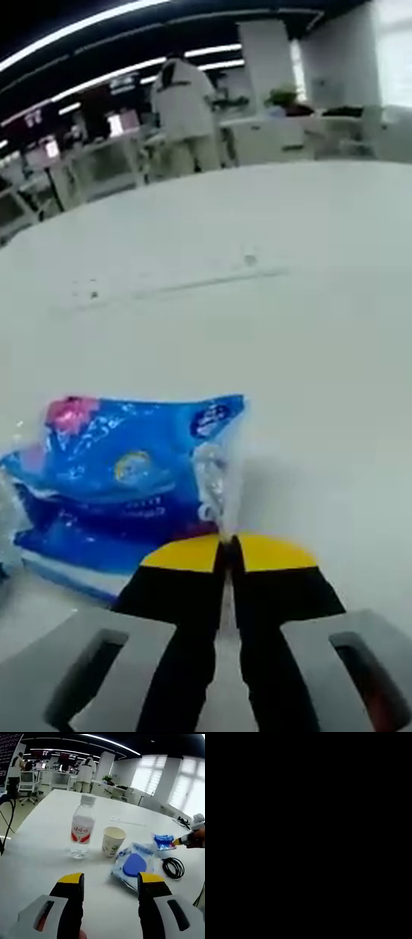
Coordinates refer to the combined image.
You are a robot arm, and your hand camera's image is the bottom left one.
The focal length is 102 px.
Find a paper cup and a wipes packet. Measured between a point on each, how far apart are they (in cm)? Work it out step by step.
Paper cup: pixel (113, 842), depth ≈ 28.5 cm
Wipes packet: pixel (133, 864), depth ≈ 30.9 cm
Difference in the image plane ≈ 10.4 cm
Depth difference = 30.9 - 28.5 = 2.4 cm
Total distance = sqrt(difference in the image plane^2 + depth difference^2) = sqrt(10.4^2 + 2.4^2) = 10.7 cm
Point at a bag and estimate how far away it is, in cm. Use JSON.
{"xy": [163, 841], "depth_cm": 41.8}
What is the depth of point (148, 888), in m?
0.076
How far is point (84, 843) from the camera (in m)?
0.248
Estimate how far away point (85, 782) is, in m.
2.574
